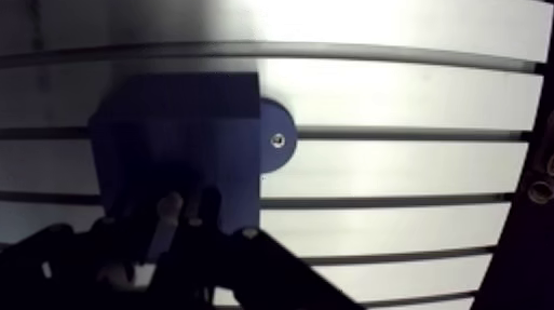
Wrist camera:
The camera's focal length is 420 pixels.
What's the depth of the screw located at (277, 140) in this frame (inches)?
Seen from the camera, the screw located at (277, 140) lies at a depth of 9.1 inches.

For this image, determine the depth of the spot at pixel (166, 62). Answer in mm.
Seen from the camera, the spot at pixel (166, 62) lies at a depth of 225 millimetres.

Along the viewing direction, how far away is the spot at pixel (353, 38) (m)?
Along the camera's viewing axis, the spot at pixel (353, 38) is 0.225 metres out.

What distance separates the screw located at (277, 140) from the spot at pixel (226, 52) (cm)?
The distance separating the screw located at (277, 140) and the spot at pixel (226, 52) is roughly 5.8 centimetres.

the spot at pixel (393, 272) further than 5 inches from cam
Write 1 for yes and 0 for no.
1

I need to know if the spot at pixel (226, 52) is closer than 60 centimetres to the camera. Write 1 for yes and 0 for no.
1

